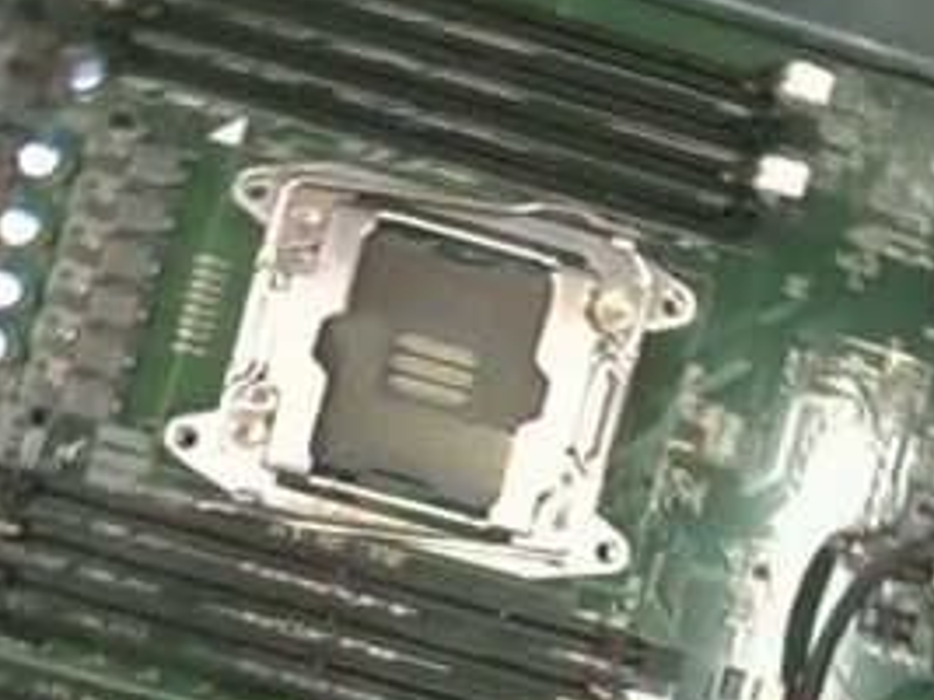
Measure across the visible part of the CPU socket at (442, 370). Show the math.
True size: about 8.4 cm
Endpoints: (243, 322), (620, 413)
Apparent size = sqrt((620 - 243)^2 + (413 - 322)^2) = 388 px
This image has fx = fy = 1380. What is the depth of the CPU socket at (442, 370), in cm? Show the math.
Distance = focal length * true size / apparent size = 1380 * 8.4 / 388 = 29.9 cm
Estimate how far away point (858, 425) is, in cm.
30.5
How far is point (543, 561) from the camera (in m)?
0.301
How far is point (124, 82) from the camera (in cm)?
30.0
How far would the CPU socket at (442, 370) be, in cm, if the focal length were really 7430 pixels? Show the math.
Distance = focal length * true size / apparent size = 7430 * 8.4 / 388 = 160.9 cm
